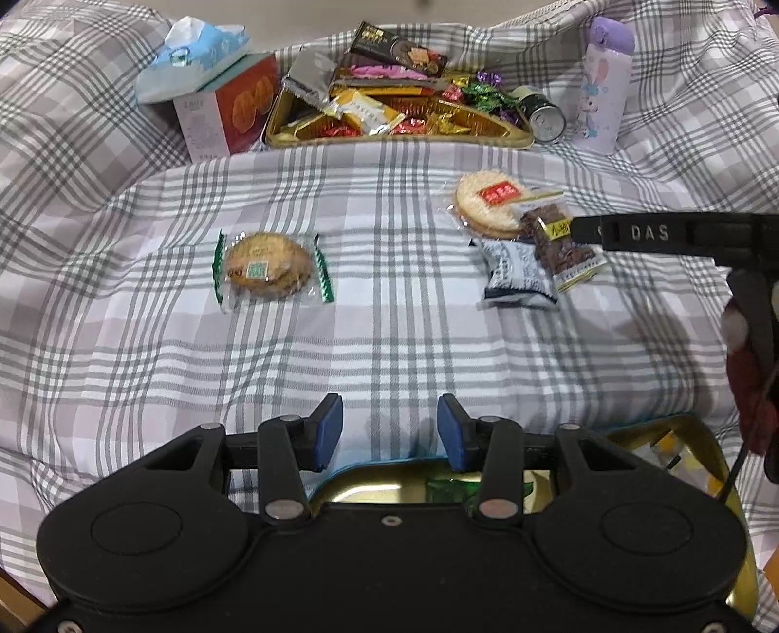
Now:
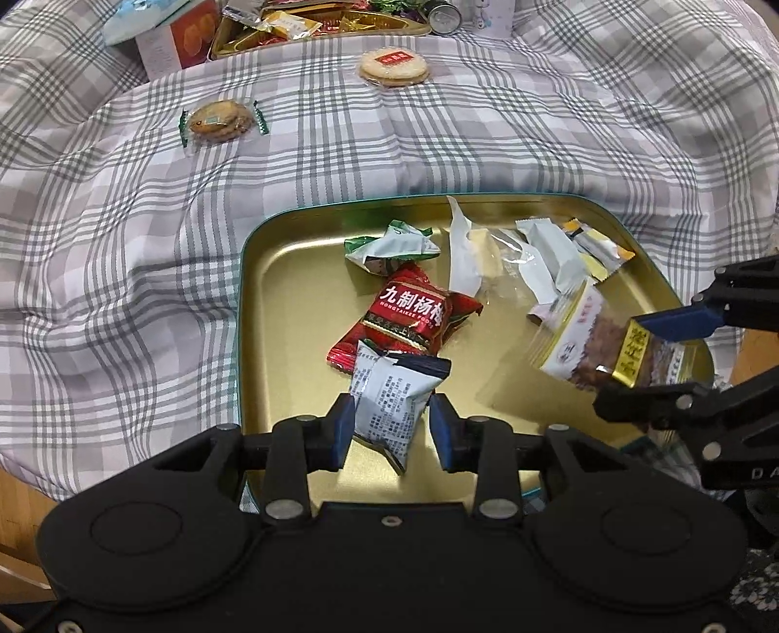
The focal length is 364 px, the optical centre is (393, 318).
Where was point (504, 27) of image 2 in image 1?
[610, 140]
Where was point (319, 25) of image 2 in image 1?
[401, 117]
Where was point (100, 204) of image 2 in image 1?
[114, 347]
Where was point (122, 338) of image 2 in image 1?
hidden
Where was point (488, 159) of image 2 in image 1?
[609, 388]
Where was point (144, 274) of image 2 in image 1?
hidden
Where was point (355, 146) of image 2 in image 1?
[450, 352]
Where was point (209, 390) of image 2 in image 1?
hidden
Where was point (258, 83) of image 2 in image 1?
[321, 196]
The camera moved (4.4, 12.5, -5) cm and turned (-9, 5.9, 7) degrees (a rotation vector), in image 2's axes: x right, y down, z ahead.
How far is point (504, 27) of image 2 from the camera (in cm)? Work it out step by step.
In image 1: (610, 140)
Lens distortion: too large to triangulate
Depth: about 41.1 cm
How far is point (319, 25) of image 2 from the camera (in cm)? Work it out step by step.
In image 1: (401, 117)
Lens distortion: too large to triangulate
Depth: about 35.8 cm
